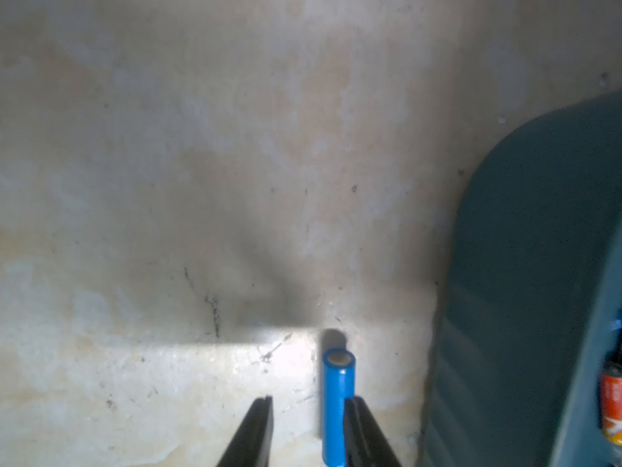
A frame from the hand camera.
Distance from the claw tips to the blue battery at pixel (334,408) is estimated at 2.2 centimeters.
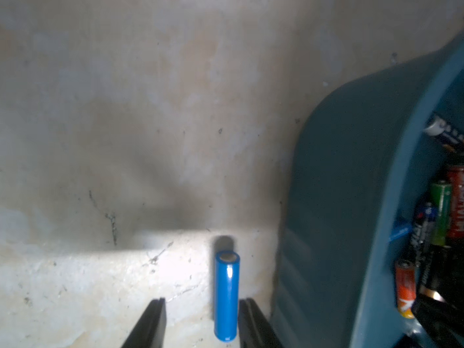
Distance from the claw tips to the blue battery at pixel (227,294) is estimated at 2.9 centimeters.
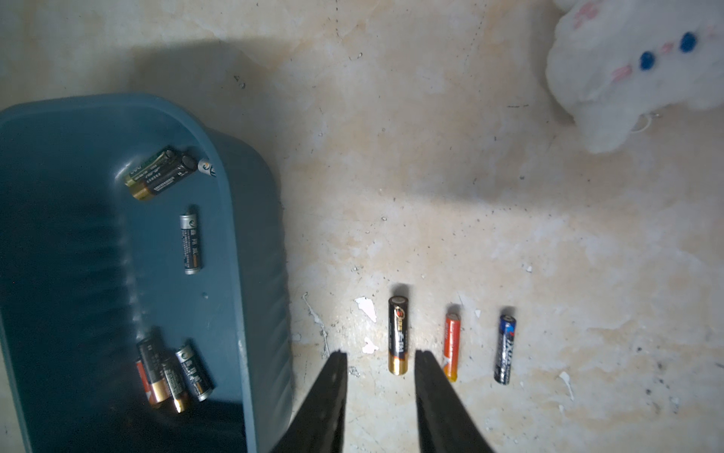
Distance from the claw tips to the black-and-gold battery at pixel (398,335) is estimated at 8.1 centimeters.
